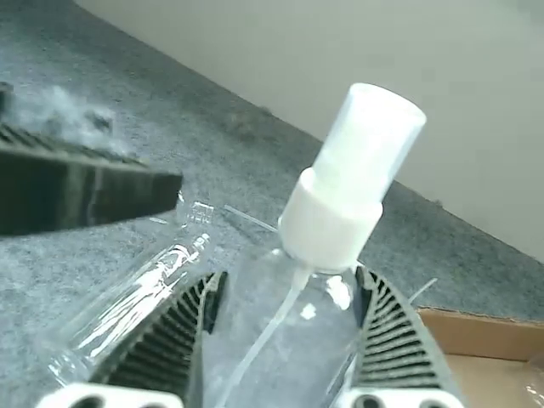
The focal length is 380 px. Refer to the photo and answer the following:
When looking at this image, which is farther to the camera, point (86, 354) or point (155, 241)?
point (155, 241)

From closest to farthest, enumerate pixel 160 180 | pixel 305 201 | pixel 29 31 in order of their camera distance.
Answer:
pixel 305 201, pixel 160 180, pixel 29 31

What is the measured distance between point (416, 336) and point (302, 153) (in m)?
0.381

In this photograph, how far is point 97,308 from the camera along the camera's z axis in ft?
0.743

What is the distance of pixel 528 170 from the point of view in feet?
1.311

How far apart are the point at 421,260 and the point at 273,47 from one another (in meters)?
0.311

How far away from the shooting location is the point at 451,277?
359 mm

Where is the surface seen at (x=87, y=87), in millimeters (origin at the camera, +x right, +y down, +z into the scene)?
(-213, -128, 422)

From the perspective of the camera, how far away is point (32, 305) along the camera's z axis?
21.6 centimetres

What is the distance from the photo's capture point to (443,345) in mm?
271

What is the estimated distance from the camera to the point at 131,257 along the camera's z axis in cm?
26.2

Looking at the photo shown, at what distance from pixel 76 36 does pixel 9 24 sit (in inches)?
3.08

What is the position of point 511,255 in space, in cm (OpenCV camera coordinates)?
(25.1, 5.6, 42.2)

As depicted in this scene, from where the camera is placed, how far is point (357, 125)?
0.079m

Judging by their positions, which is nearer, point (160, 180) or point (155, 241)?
point (160, 180)

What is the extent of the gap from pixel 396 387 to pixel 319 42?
0.438 metres

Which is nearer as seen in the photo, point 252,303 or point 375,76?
point 252,303

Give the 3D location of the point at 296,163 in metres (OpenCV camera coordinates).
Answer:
(0.016, -0.047, 0.435)

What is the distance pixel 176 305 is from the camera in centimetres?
10.0

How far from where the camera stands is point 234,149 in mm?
419

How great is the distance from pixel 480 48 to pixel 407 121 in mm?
369

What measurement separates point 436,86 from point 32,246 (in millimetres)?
394

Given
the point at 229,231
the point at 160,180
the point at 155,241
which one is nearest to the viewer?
the point at 160,180
